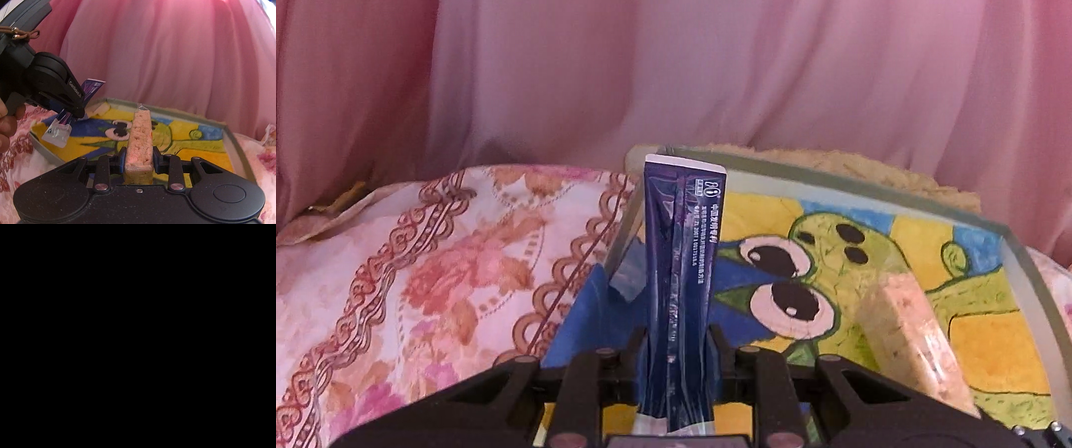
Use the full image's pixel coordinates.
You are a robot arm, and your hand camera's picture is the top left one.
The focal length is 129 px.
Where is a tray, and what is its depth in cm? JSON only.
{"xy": [236, 143], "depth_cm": 20.5}
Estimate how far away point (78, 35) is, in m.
0.320
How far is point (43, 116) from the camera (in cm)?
22.7
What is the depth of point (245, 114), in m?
0.332
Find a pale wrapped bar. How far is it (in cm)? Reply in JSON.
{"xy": [140, 137], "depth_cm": 13.1}
